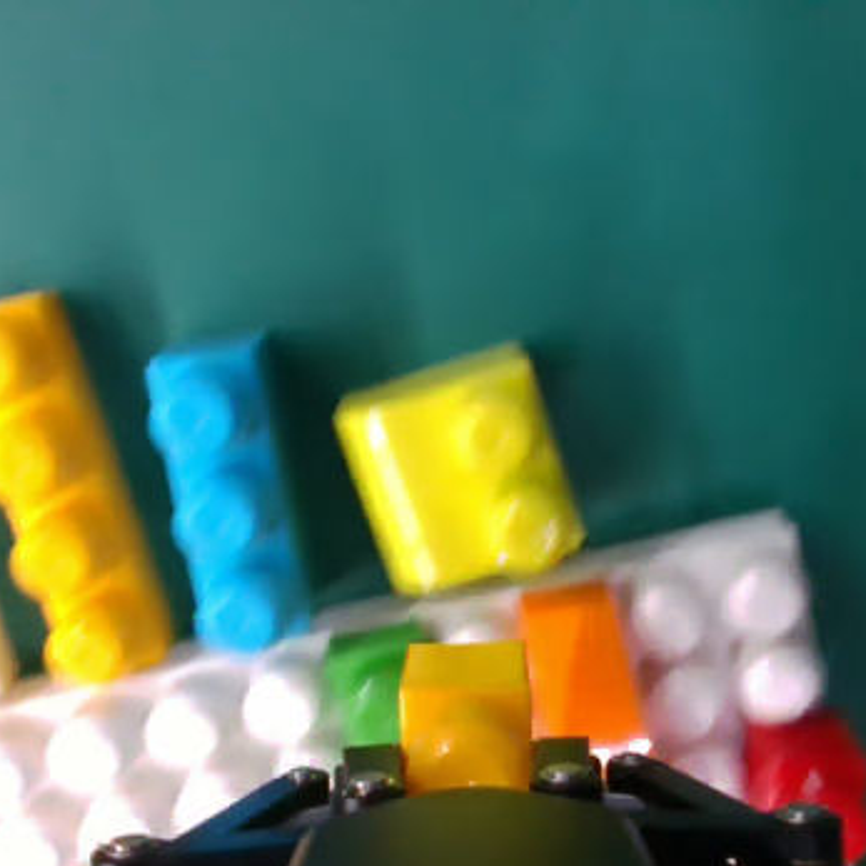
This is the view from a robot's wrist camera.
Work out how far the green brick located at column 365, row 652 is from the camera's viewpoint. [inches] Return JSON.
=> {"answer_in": 14.2}
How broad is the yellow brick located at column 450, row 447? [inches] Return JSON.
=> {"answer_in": 2.5}
